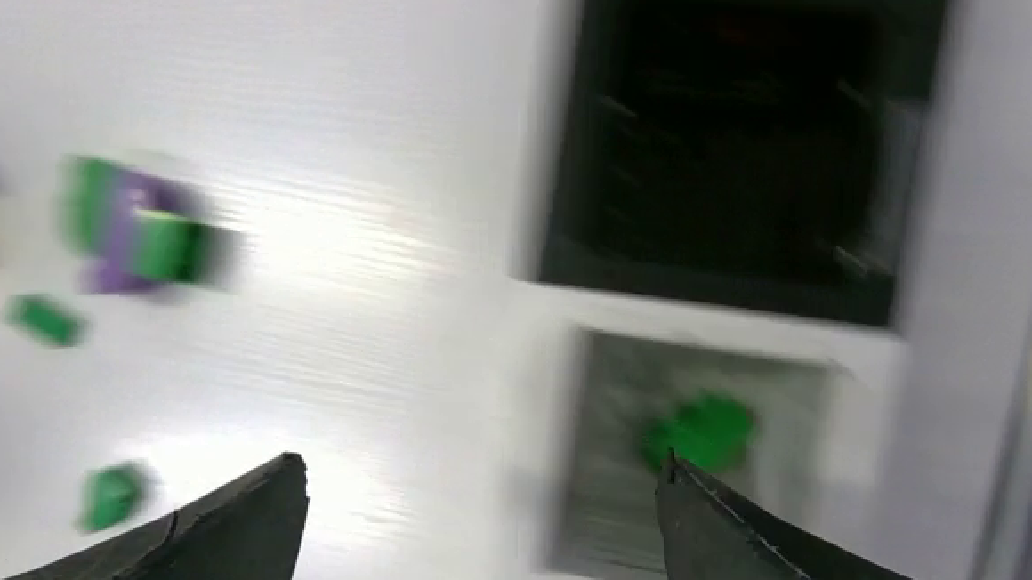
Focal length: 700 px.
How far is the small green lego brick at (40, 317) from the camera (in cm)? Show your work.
Physical size ≈ 4.0 cm
Edge pixels: (12, 300), (76, 339)
Size in the image = √((76 - 12)² + (339 - 300)²) = 75 px
Distance = focal length × physical size / size in the image = 700 × 4.0 / 75 = 37.3 cm
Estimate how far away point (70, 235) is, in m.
0.366
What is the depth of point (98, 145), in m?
0.359
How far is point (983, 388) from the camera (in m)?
0.309
